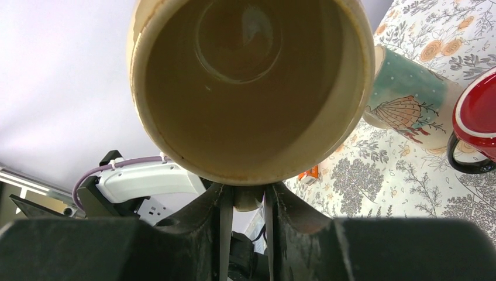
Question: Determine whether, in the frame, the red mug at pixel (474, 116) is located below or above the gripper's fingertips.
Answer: above

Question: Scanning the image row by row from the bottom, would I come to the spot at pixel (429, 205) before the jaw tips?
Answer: yes

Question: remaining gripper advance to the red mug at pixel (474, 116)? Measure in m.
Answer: ~0.073 m

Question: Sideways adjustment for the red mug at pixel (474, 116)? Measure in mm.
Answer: right 193 mm

